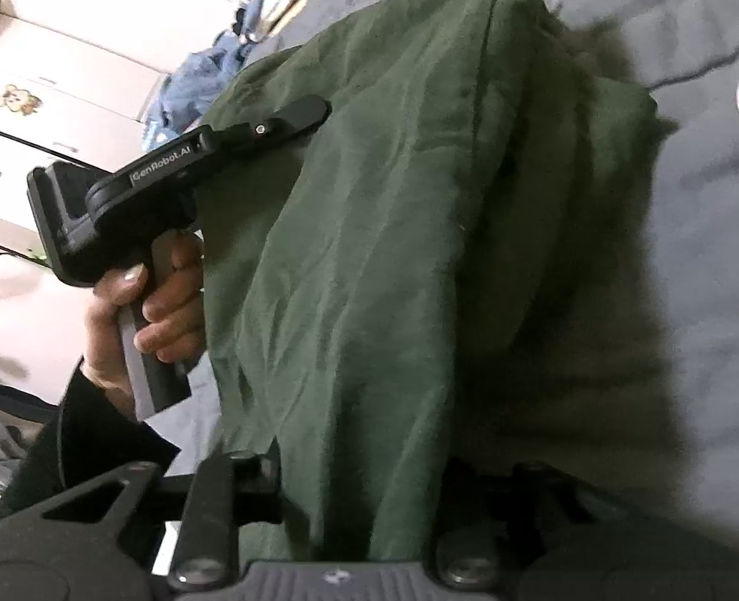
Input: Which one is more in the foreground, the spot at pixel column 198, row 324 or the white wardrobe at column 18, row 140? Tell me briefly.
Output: Going with the spot at pixel column 198, row 324.
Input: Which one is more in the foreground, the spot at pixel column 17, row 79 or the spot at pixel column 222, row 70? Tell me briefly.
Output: Going with the spot at pixel column 222, row 70.
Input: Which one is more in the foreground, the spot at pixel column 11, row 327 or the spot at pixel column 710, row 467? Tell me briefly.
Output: Going with the spot at pixel column 710, row 467.
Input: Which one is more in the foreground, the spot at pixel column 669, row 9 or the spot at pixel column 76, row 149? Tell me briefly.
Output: Going with the spot at pixel column 669, row 9.
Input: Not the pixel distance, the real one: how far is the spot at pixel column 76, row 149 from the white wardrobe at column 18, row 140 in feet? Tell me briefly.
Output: I get 1.0 feet.
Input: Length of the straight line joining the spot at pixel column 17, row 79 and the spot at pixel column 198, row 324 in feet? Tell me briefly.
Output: Approximately 8.2 feet.
